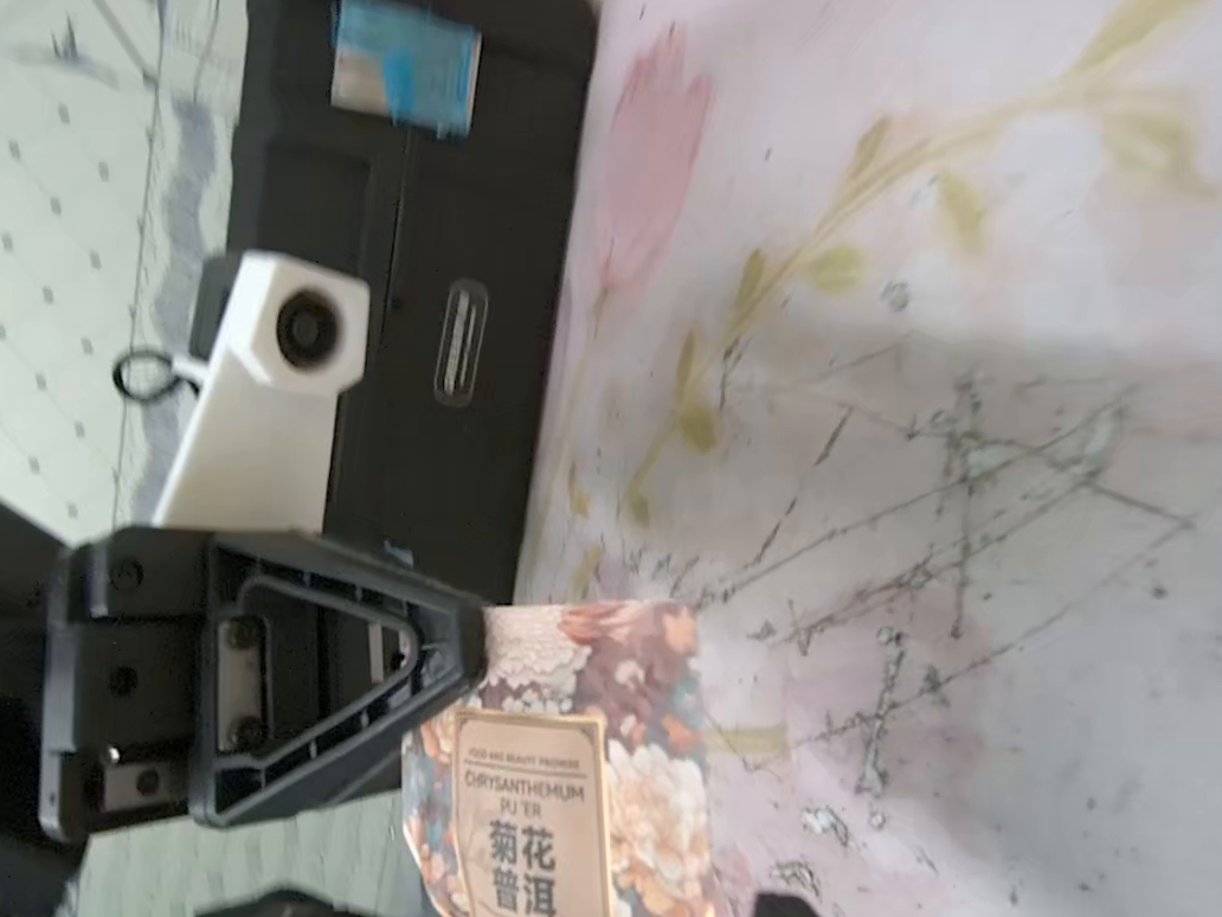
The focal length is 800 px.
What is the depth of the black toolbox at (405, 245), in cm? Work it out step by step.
True size ≈ 17.5 cm
Edges: (230, 221), (562, 268)
Apparent size = sqrt((562 - 230)^2 + (268 - 221)^2) = 335 px
Depth = focal length * true size / apparent size = 800 * 17.5 / 335 = 41.8 cm
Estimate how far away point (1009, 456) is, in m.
0.168
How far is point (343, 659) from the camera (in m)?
0.203
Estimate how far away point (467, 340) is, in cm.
43.4
